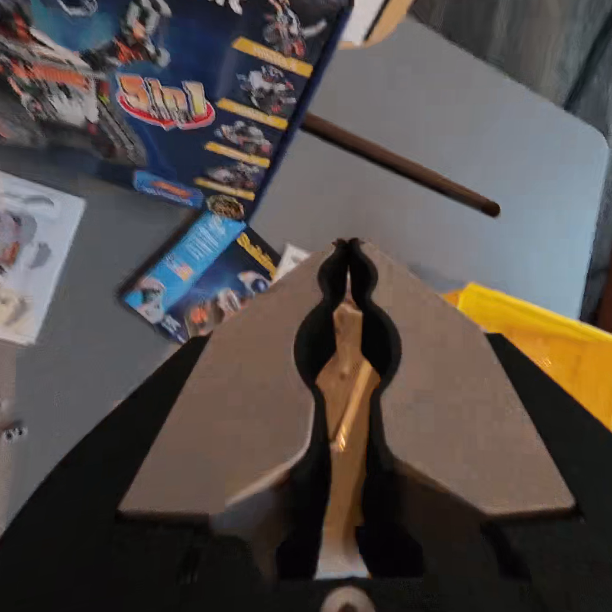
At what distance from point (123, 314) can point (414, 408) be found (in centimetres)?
39.7

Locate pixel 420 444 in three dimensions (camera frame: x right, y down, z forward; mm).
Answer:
(18, 21, 73)

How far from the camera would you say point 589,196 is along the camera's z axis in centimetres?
59.5

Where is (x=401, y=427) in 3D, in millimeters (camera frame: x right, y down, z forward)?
(16, 19, 76)

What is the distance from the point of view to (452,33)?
4.391 feet

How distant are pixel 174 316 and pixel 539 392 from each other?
1.300 ft

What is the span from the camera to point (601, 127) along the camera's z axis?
4.936ft

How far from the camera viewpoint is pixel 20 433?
412mm

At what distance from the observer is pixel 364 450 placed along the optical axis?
19.61 inches

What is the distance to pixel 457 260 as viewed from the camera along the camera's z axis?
1.752ft

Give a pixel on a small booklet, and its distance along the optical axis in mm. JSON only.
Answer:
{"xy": [198, 284], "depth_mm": 450}

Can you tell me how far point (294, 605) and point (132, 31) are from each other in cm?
31.3

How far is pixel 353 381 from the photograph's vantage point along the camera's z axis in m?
0.49

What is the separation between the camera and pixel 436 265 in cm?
52.6
